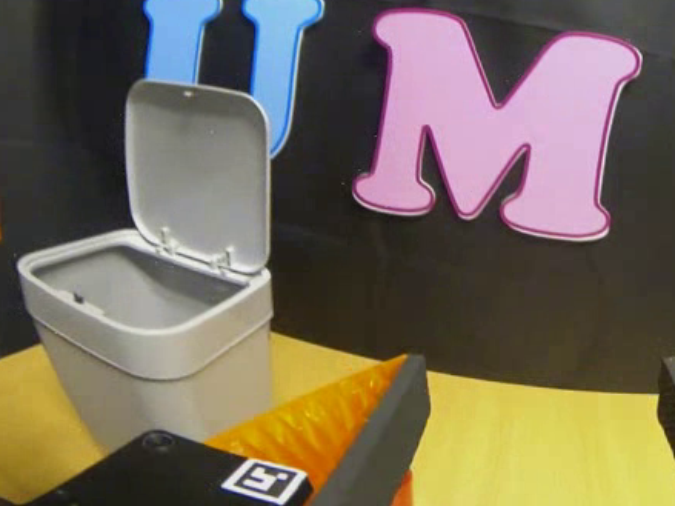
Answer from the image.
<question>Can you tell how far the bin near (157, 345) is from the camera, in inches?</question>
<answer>15.5</answer>
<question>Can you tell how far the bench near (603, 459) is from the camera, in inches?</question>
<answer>23.7</answer>
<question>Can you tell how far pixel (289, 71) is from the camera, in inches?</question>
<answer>27.3</answer>
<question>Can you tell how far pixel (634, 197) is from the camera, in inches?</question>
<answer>23.7</answer>
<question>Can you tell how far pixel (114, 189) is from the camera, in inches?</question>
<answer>35.0</answer>
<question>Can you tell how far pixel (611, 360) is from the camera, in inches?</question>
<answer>29.1</answer>
